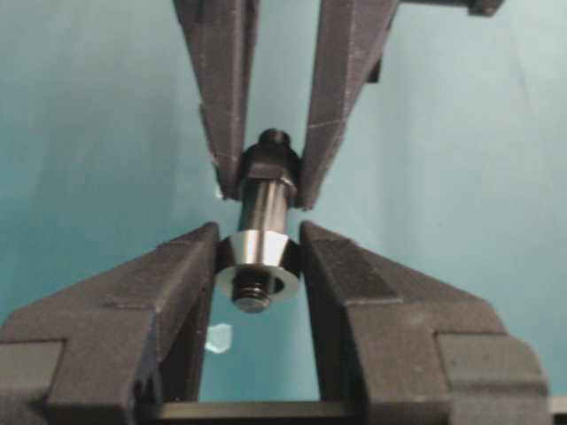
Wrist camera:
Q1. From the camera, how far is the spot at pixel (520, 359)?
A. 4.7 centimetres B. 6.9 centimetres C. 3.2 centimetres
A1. B

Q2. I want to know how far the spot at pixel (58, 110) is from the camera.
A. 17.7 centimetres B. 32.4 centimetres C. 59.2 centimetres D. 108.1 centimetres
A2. B

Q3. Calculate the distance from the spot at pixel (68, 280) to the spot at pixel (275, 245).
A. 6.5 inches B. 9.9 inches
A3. A

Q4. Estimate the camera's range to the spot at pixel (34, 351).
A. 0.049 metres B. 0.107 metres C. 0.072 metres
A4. C

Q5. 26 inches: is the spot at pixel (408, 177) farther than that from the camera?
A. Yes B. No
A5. B

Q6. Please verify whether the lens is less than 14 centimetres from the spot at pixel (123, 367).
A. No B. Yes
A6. B

